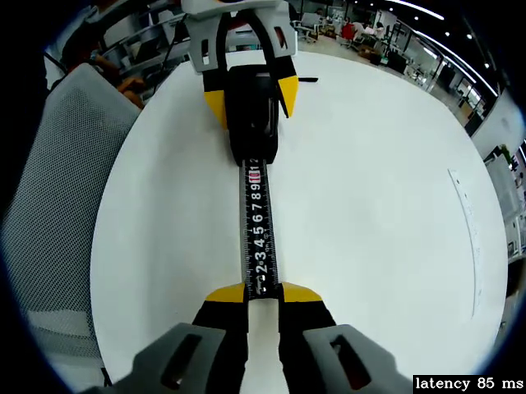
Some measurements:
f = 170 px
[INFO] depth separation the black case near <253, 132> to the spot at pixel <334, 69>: 16.8 cm
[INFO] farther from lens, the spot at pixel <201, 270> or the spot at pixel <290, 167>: the spot at pixel <290, 167>
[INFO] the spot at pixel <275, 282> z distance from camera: 11.6 cm
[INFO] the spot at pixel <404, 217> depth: 15.1 cm
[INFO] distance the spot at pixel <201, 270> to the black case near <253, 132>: 12.4 cm
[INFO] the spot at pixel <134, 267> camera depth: 12.5 cm
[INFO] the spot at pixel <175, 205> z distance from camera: 15.4 cm
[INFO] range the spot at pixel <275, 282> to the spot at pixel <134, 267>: 13.7 cm
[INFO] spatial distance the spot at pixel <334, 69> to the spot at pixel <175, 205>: 44.3 cm
